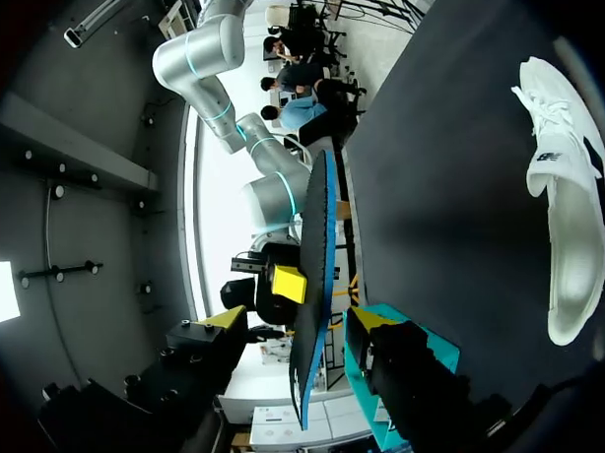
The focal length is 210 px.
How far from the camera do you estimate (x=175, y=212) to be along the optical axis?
2.71 m

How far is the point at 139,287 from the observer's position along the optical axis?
229.9 centimetres

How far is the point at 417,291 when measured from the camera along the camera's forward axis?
466 millimetres

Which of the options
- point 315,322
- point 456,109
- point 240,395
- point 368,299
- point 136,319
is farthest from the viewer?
point 240,395

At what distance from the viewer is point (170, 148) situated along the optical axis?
2730 millimetres

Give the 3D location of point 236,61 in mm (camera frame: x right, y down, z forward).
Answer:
(-122, -315, 289)

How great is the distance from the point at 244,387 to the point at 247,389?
88 mm

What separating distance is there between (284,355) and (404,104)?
12.167ft

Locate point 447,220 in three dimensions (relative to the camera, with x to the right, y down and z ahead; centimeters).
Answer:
(29.2, -1.4, 34.4)

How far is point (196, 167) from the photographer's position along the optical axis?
10.071ft

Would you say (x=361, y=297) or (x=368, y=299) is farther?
(x=361, y=297)

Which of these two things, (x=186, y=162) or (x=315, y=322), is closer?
(x=315, y=322)

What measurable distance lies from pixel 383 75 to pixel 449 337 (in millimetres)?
2169

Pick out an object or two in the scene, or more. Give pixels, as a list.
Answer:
- insole (315,245)

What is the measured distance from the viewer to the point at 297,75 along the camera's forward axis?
2125 mm

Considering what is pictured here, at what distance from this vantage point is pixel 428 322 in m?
0.41

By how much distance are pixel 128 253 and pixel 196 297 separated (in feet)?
4.08

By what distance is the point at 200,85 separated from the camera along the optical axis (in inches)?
12.06
